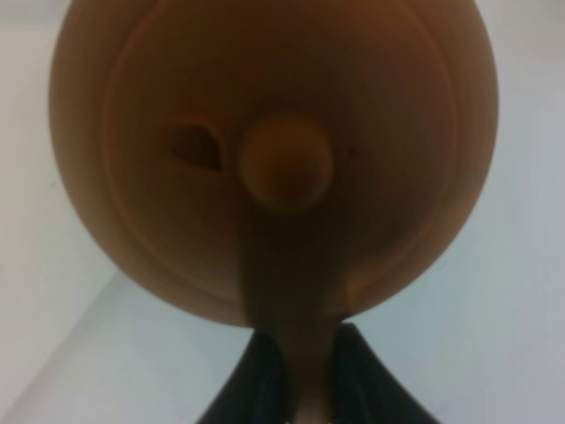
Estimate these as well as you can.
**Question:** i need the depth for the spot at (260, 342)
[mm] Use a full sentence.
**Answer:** In camera coordinates, the spot at (260, 342) has a depth of 106 mm.

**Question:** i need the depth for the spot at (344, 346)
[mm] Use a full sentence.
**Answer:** In camera coordinates, the spot at (344, 346) has a depth of 102 mm.

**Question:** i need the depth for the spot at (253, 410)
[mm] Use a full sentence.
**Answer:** In camera coordinates, the spot at (253, 410) has a depth of 83 mm.

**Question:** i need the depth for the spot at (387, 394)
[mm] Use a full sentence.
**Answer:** In camera coordinates, the spot at (387, 394) has a depth of 85 mm.

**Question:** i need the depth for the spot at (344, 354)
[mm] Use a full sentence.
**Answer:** In camera coordinates, the spot at (344, 354) has a depth of 99 mm.

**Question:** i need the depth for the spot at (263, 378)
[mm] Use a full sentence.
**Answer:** In camera coordinates, the spot at (263, 378) has a depth of 92 mm.

